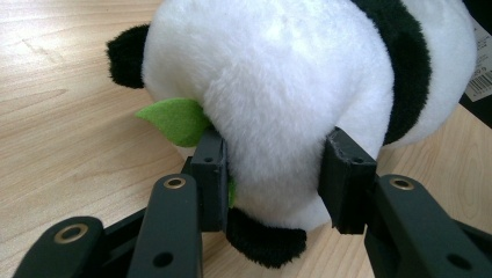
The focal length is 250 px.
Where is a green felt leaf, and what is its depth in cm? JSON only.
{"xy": [176, 116], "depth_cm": 9.8}
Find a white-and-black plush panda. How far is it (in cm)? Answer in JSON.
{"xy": [292, 67], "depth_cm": 9.7}
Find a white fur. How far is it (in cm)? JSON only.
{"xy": [279, 61], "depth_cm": 9.7}
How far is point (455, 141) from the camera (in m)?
0.337
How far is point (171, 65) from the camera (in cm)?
10.9
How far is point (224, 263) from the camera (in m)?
0.132
